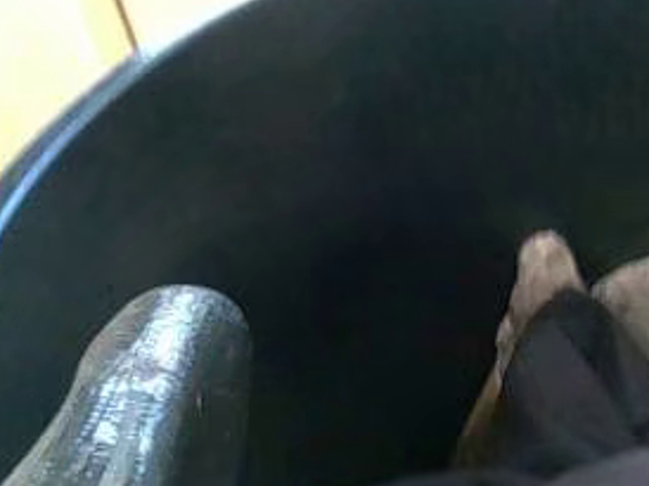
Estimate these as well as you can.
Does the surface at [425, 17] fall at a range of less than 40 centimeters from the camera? Yes
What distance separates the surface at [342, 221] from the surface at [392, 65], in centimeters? 5.5
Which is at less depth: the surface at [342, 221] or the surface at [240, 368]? surface at [240, 368]
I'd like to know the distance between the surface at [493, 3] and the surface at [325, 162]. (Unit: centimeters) 7.4
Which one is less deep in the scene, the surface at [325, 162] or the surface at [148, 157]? surface at [148, 157]
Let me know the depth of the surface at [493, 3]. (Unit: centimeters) 30.1
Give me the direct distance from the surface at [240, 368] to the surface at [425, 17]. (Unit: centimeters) 22.3
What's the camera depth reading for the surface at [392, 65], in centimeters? 30.6
